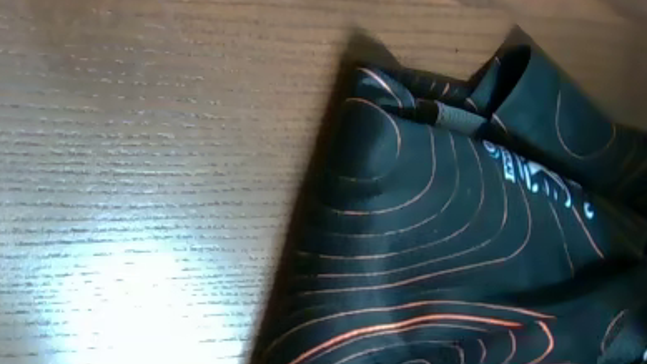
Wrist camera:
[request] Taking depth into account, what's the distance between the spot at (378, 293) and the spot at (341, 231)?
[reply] 31 millimeters
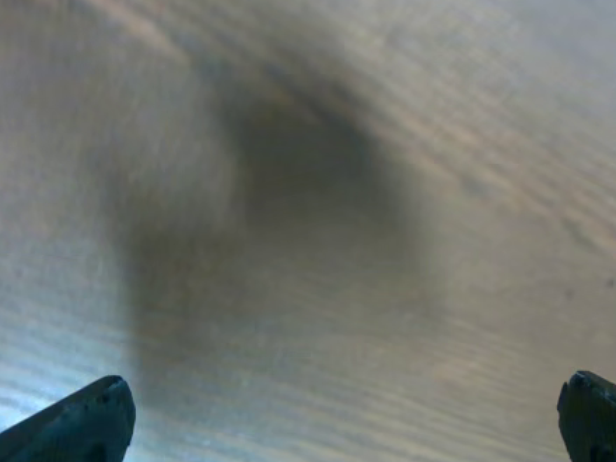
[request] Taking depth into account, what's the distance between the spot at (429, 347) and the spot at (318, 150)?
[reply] 120 millimeters
